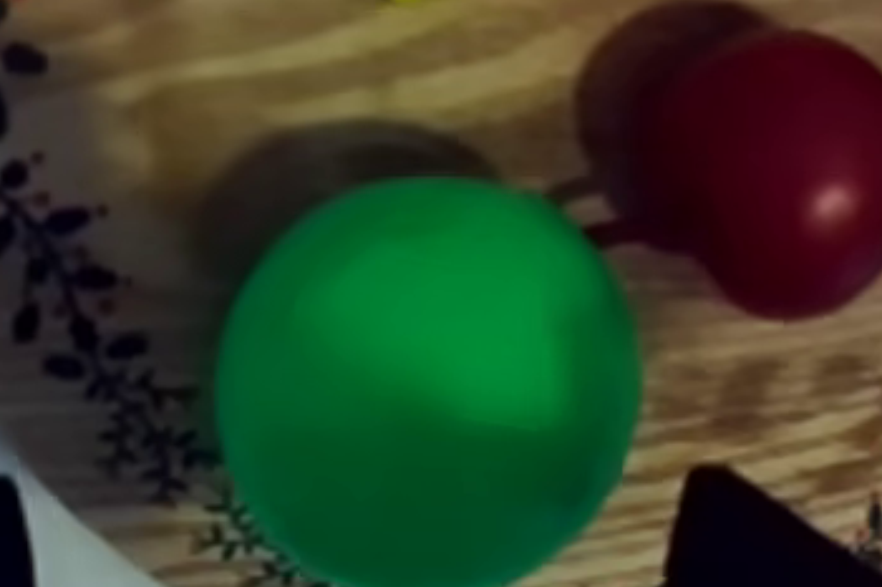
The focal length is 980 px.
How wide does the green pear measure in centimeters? around 7.0 centimetres
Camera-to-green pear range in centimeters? around 14.2 centimetres
